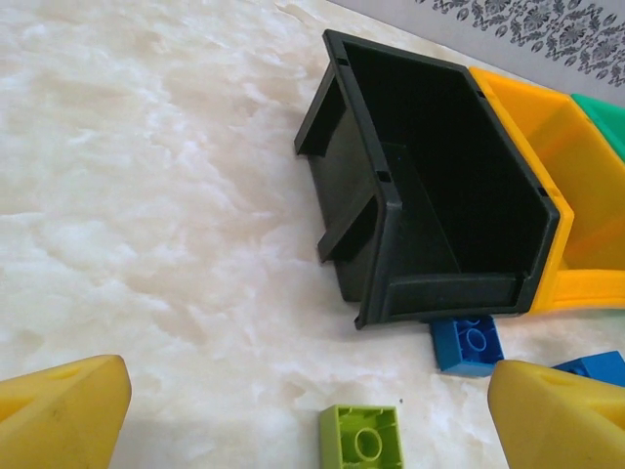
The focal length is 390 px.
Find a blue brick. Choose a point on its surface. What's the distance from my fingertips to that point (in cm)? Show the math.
Where the fingertips would meet: pixel (309, 378), depth ≈ 9.4 cm
Blue brick: pixel (467, 342), depth ≈ 22.2 cm
Ahead = object depth − fingertip depth = 22.2 − 9.4 = 12.8 cm
Right of the fingertips ≈ 9.3 cm
Down from the fingertips ≈ 2.6 cm
Total distance = √(ahead² + right² + down²) = √(12.8² + 9.3² + 2.6²) = 16.0 cm
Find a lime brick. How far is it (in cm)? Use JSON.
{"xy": [359, 438], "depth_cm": 17.8}
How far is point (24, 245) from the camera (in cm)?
18.6
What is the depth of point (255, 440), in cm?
17.5
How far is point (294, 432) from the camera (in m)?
0.182
